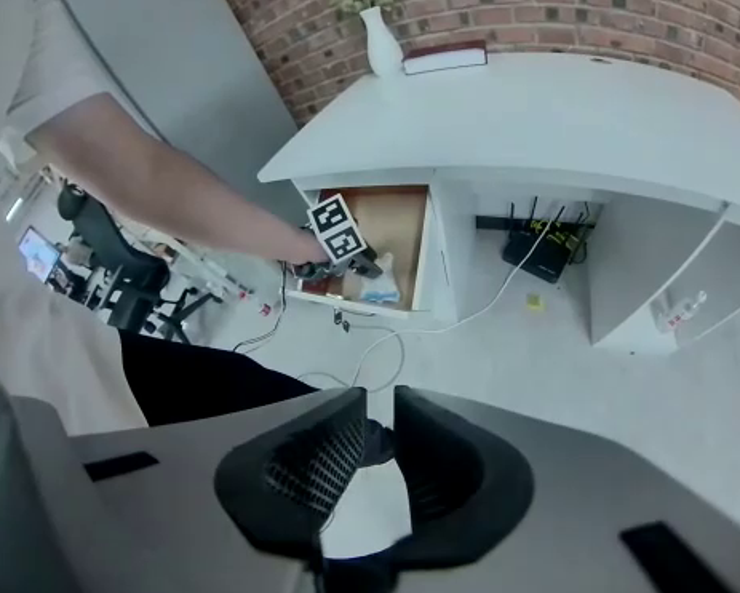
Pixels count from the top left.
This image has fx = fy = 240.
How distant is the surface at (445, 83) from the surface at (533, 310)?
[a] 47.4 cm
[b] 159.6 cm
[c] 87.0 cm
c
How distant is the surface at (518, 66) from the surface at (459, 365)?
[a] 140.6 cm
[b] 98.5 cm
b
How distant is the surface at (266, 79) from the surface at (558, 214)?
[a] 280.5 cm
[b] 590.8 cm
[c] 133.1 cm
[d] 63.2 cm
c
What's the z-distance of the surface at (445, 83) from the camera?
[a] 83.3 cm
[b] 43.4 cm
b
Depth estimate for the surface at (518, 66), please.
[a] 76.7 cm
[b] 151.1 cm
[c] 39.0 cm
c
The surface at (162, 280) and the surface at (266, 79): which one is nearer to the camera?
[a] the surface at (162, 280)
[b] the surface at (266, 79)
b
